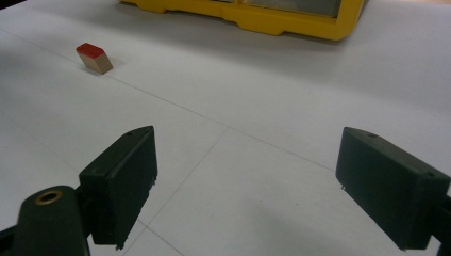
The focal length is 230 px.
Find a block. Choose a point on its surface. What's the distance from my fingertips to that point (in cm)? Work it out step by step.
Where the fingertips would meet: at (243, 141), depth ≈ 11.2 cm
Block: at (95, 58), depth ≈ 24.5 cm
Forward = object depth - fingertip depth = 24.5 - 11.2 = 13.3 cm
Right of the fingertips ≈ -14.7 cm
Down from the fingertips ≈ -8.1 cm
Distance = √(forward² + right² + down²) = √(13.3² + (-14.7)² + (-8.1)²) = 21.4 cm
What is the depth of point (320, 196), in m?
0.144
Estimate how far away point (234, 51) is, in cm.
26.3
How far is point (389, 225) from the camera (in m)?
0.071
